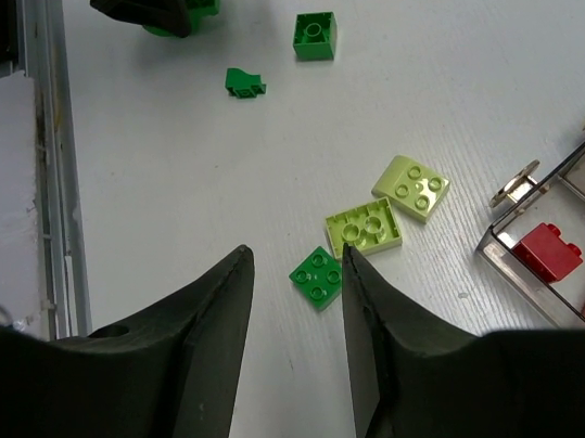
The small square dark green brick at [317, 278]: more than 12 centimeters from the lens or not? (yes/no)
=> yes
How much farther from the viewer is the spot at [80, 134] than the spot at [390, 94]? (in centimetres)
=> roughly 8.1 centimeters
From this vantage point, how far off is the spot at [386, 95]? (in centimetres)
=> roughly 33.7 centimeters
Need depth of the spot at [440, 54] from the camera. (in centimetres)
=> roughly 33.3 centimeters
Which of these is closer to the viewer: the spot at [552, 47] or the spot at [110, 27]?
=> the spot at [552, 47]
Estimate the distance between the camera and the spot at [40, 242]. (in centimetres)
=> roughly 39.4 centimeters
